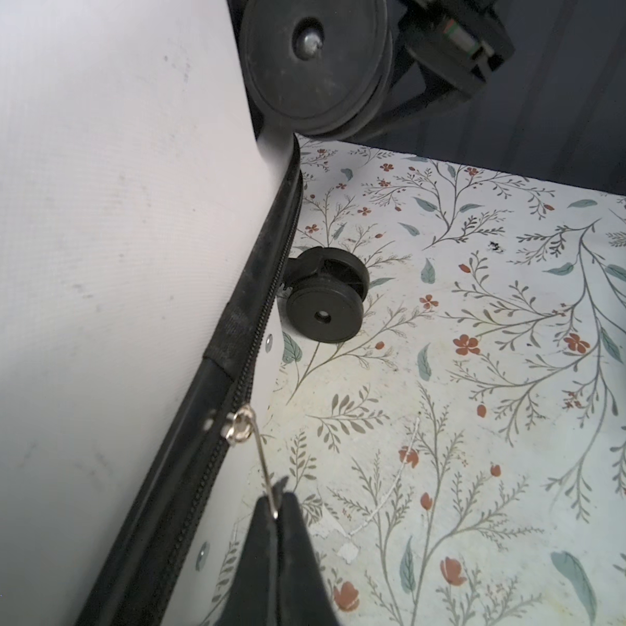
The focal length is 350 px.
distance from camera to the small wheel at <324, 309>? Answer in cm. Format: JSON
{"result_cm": 25.6}
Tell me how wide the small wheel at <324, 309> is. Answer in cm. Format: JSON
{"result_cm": 5.5}
